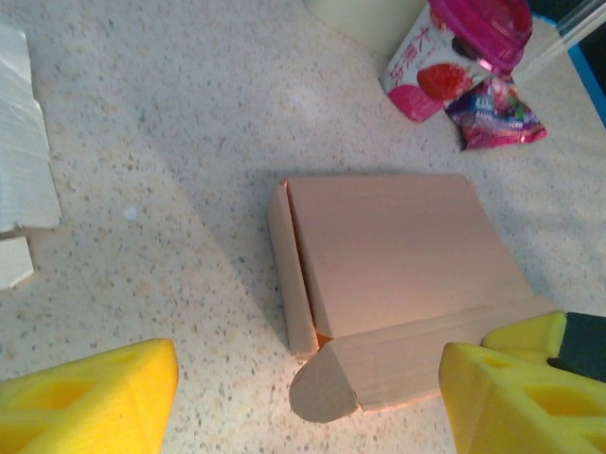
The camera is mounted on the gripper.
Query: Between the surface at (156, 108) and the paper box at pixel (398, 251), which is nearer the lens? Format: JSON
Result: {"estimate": "paper box at pixel (398, 251)"}
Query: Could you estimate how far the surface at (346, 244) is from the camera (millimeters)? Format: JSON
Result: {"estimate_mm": 213}
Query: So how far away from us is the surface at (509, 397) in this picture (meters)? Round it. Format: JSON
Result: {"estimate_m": 0.06}
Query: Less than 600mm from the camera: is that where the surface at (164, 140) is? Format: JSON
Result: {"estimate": true}
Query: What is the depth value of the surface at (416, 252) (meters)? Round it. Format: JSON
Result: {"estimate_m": 0.23}
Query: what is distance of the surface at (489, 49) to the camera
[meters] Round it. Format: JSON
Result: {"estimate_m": 0.28}
